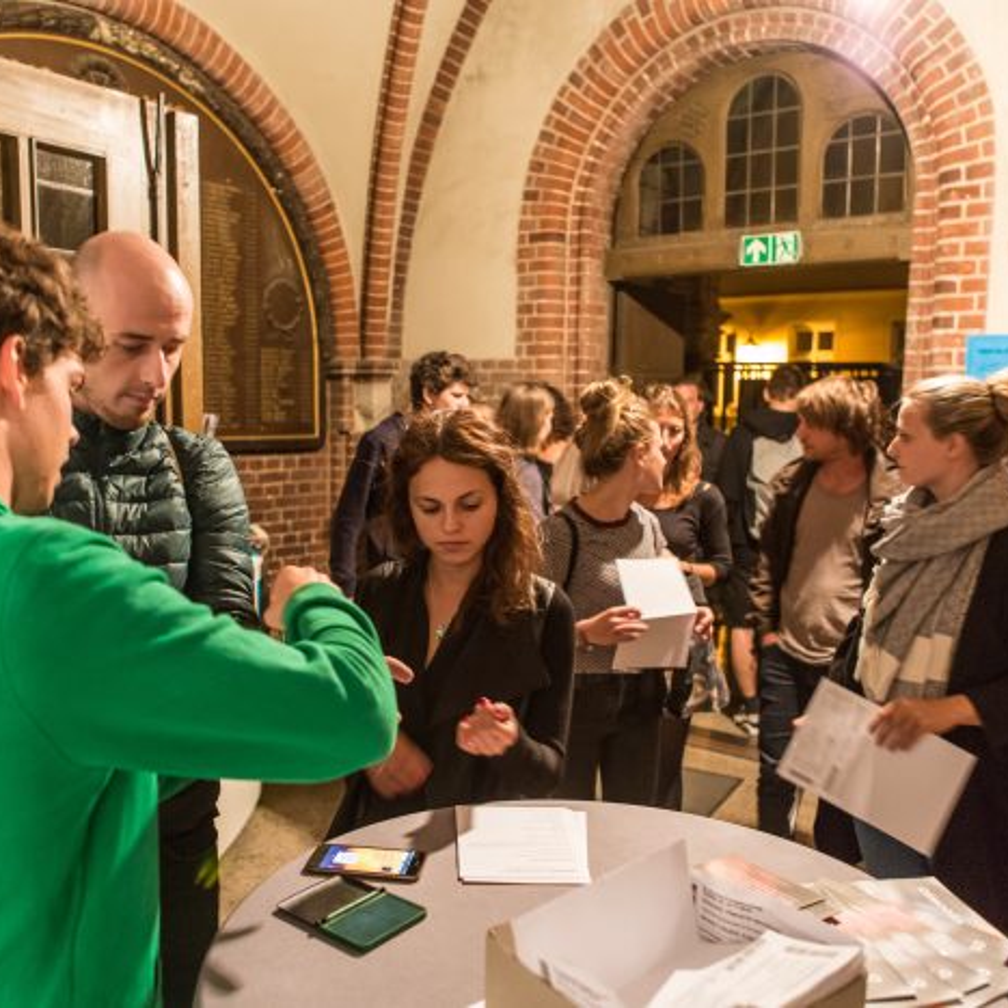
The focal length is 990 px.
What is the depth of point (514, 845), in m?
1.68
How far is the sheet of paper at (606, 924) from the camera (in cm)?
104.4
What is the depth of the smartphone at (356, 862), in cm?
161.7
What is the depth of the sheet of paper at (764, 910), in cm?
110.6
